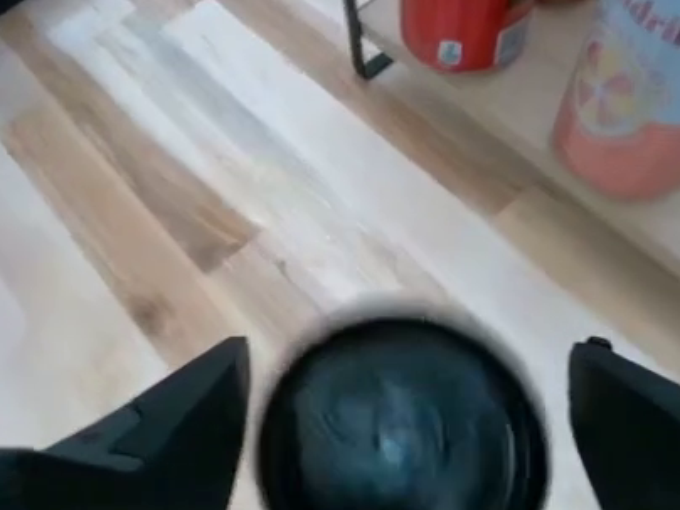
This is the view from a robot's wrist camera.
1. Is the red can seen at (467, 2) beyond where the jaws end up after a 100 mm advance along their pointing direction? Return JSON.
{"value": true}
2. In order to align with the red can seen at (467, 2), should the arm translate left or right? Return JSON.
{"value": "right"}
